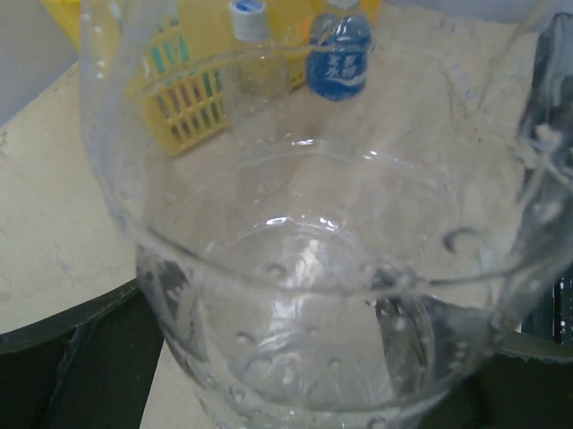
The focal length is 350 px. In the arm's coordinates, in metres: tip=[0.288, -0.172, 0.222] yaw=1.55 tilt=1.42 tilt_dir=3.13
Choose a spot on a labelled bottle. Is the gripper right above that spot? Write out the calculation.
Labelled bottle: pixel (338, 63)
Where the gripper would land: (293, 367)
Error right in the picture ≈ 0.053 m
Error up in the picture ≈ 0.249 m
Picture right, in the arm's axes = (cos(yaw), sin(yaw)) = (cos(1.55), sin(1.55)) = (0.021, 1.000)
Picture up, in the arm's axes = (-sin(yaw), cos(yaw)) = (-1.000, 0.021)
Move = error right × picture right + error up × picture up = 0.053 × (0.021, 1.000) + 0.249 × (-1.000, 0.021) = (-0.248, 0.058) m
Goal = tip + move = (0.288, -0.172) + (-0.248, 0.058) = (0.040, -0.114) m
Length of the move = √((-0.248)² + 0.058²) = 0.255 m
Lined up (within 0.02 m)? 0.255 ≥ 0.02, so no
